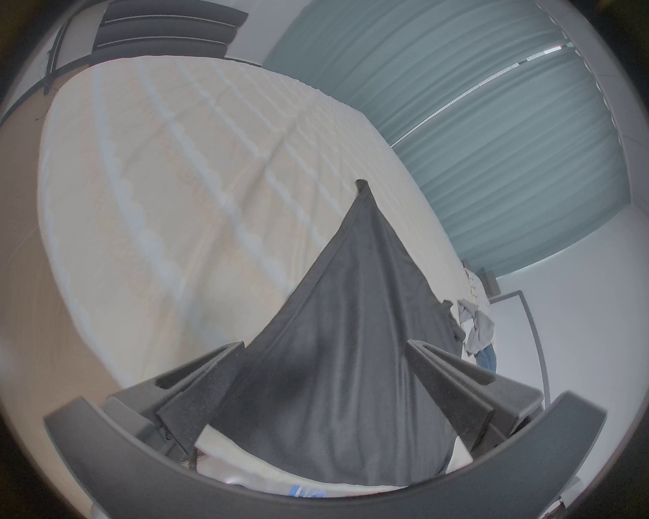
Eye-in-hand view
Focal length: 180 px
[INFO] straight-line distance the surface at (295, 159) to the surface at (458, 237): 1769 millimeters
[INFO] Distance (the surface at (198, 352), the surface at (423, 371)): 133 millimeters
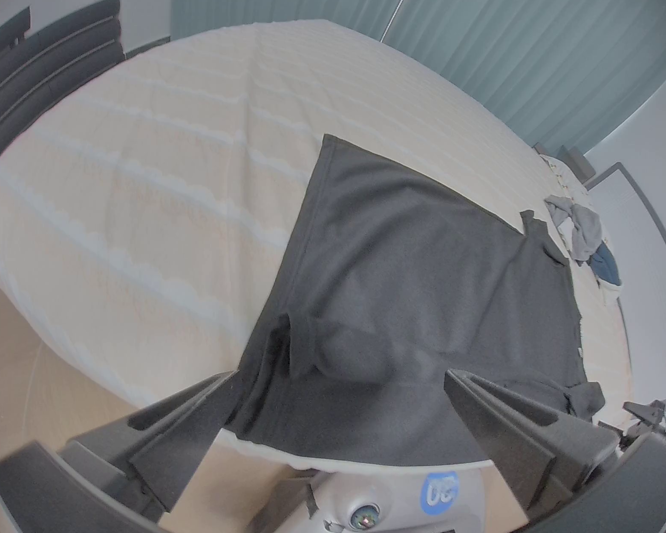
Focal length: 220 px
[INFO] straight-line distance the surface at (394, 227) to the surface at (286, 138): 155 millimeters
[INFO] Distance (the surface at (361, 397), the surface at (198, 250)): 154 millimeters
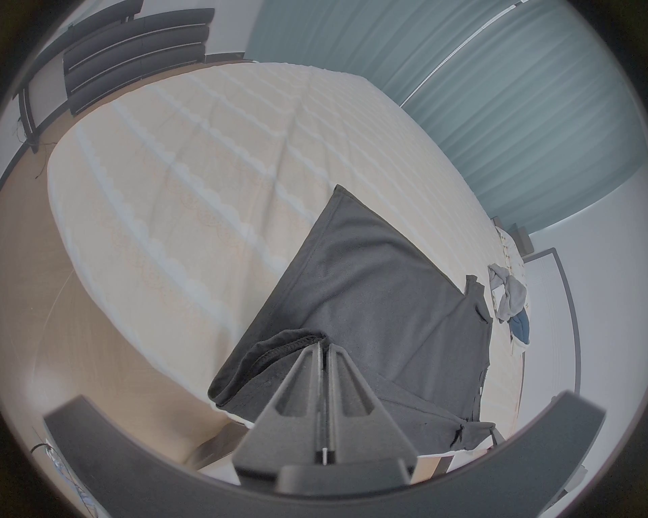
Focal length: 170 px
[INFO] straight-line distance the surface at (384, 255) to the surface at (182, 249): 244 millimeters
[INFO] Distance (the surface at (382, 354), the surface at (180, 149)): 358 millimeters
